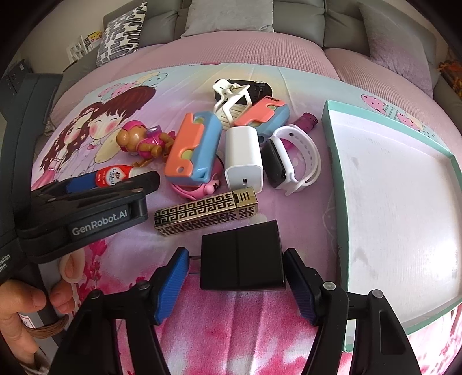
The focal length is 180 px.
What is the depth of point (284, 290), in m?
0.110
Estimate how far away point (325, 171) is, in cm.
14.9
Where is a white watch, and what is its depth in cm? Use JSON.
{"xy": [278, 167], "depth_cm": 12.7}
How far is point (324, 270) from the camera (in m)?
0.113
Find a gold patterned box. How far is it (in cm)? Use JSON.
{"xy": [234, 204], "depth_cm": 12.6}
